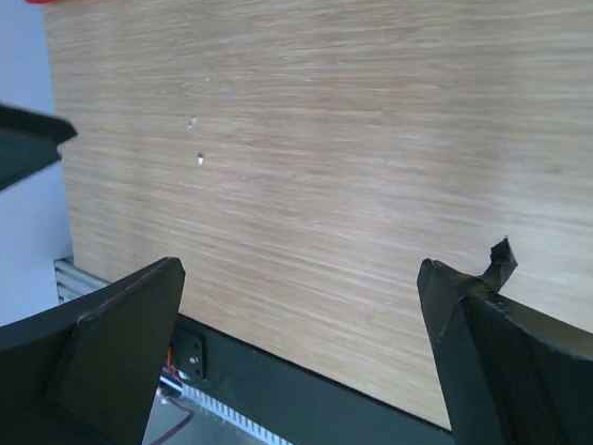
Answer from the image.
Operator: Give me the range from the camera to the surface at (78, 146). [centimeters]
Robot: 66.0 cm.
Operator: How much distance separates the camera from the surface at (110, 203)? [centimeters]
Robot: 63.8 cm.
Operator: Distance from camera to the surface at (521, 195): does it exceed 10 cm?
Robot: Yes.
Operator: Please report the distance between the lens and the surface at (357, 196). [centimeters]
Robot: 38.6 cm.
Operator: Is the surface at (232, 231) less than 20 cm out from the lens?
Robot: No.
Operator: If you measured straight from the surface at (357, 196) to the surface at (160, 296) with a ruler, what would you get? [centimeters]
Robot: 28.0 cm.
